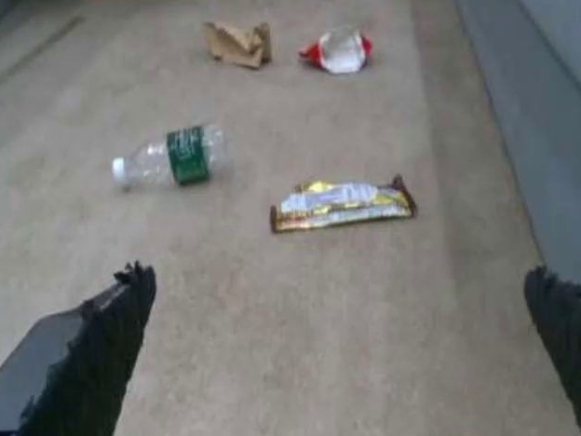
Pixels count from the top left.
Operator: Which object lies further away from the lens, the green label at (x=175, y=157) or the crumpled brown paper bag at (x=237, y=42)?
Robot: crumpled brown paper bag
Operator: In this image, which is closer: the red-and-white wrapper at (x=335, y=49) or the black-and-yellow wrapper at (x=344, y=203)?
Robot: black-and-yellow wrapper
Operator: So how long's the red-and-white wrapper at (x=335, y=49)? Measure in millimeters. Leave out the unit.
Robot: 162
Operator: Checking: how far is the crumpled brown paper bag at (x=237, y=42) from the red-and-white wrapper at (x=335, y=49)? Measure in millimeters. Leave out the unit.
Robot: 226
